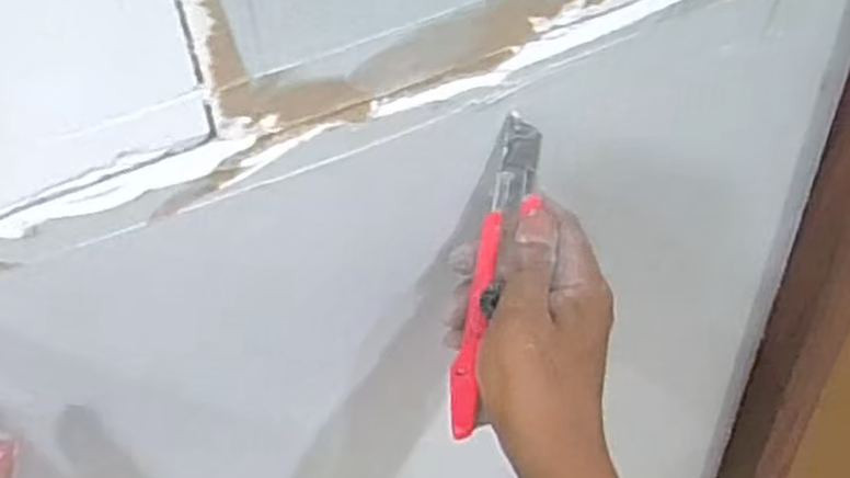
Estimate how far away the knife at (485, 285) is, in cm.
45.8
